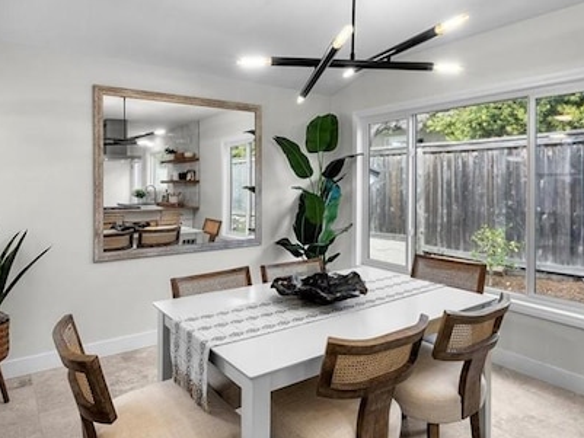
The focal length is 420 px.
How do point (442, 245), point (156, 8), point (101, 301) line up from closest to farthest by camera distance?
point (156, 8) < point (101, 301) < point (442, 245)

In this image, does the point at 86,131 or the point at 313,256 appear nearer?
the point at 86,131

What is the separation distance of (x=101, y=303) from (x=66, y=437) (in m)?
1.14

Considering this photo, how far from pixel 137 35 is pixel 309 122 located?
6.53 ft

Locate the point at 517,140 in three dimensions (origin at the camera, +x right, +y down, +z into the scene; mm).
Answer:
(1730, -620, 3332)

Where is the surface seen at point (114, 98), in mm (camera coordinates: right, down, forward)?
(-1425, -968, 3157)

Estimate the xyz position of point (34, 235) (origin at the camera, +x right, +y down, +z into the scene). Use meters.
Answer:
(-1.88, 0.11, 2.89)

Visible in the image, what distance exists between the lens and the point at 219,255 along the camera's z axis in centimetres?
390

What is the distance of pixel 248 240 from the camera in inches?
161

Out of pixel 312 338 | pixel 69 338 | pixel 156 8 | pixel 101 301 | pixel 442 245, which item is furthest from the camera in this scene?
pixel 442 245

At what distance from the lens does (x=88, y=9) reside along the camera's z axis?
2.52 meters

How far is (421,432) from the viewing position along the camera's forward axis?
2.46 metres

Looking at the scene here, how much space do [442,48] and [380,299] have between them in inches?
92.8

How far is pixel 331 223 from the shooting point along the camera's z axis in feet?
14.1

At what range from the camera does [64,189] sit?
300 centimetres

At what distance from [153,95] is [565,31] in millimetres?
3042

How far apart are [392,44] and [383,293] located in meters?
2.09

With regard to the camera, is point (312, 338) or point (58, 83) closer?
point (312, 338)

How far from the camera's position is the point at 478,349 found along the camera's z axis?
6.21ft

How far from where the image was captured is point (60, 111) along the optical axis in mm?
2936

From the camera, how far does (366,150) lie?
14.6 feet

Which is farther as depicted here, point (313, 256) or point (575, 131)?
point (313, 256)

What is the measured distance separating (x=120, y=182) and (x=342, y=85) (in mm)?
2499
